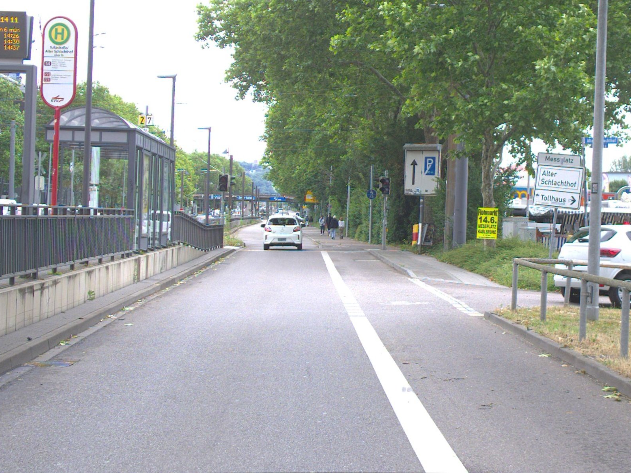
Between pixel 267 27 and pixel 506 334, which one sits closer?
pixel 506 334

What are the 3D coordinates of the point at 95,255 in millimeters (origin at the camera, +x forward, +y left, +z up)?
(21380, 3482, -300)

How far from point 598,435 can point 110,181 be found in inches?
749

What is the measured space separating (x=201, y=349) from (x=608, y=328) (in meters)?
5.61

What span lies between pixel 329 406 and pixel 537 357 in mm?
4481

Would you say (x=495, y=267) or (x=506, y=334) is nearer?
(x=506, y=334)

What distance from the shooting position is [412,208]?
64728 mm

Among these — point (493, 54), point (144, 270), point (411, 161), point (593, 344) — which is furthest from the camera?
point (411, 161)

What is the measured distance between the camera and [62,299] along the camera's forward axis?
1794 cm

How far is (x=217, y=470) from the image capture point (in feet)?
26.5

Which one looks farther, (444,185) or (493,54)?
(444,185)

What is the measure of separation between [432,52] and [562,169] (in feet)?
17.5

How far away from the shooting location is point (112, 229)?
909 inches

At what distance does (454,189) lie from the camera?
52.3m

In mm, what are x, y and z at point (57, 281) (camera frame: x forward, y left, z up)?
(17526, 3342, -581)

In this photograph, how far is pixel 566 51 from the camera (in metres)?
35.7

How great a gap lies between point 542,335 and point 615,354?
238cm

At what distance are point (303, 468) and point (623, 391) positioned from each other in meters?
4.61

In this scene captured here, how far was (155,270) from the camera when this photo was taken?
28.3 m

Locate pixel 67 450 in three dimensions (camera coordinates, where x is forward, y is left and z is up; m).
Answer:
(8.69, 1.59, -1.37)

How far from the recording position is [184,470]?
8.03 meters

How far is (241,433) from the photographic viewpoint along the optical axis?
30.9ft

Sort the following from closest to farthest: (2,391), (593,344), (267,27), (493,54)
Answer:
(2,391) → (593,344) → (493,54) → (267,27)
